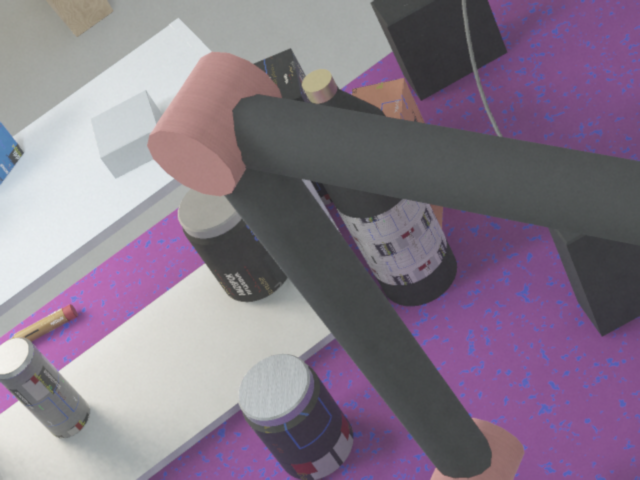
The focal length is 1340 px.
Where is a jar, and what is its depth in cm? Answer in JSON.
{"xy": [229, 247], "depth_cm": 146.4}
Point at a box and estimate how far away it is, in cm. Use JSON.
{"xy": [126, 133], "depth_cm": 126.7}
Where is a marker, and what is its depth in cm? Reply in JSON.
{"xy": [47, 324], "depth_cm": 164.2}
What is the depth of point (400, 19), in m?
1.572
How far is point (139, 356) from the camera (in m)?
1.556
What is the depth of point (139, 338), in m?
1.574
